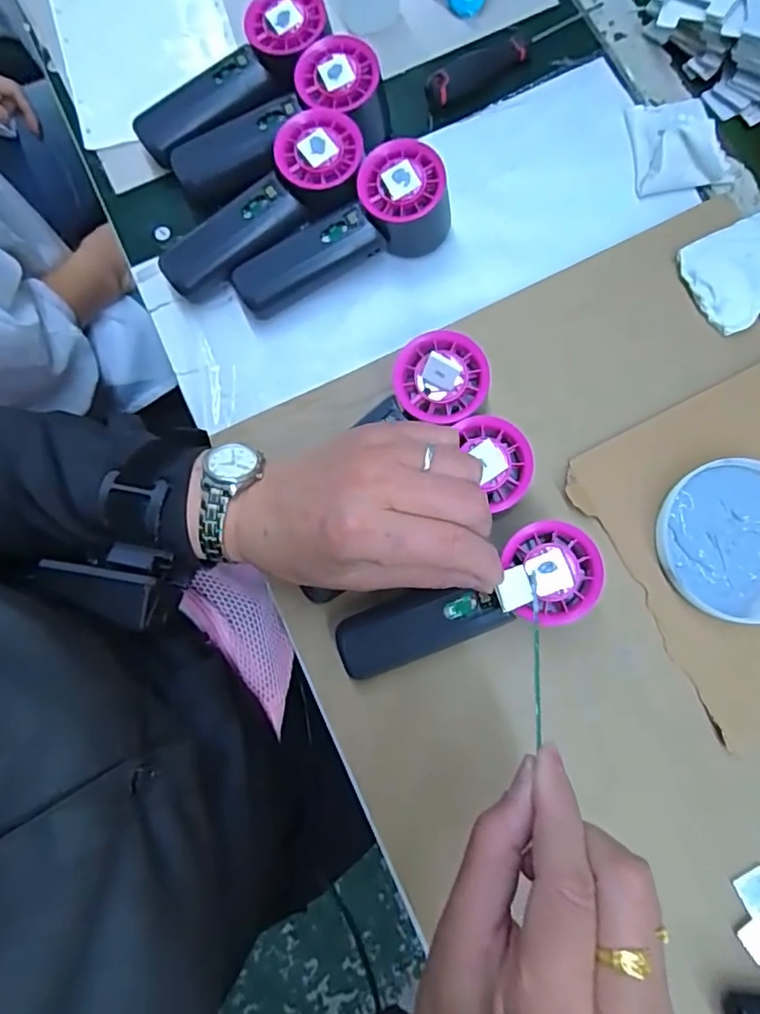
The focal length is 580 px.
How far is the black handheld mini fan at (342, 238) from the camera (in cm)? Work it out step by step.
Edges: (256, 317), (440, 158)
Physical size: about 16.5 cm
Size in the image = sqrt((440 - 256)^2 + (317 - 158)^2) = 243 px
Distance from the camera = focal length * physical size / size in the image = 580 * 16.5 / 243 = 39.4 cm
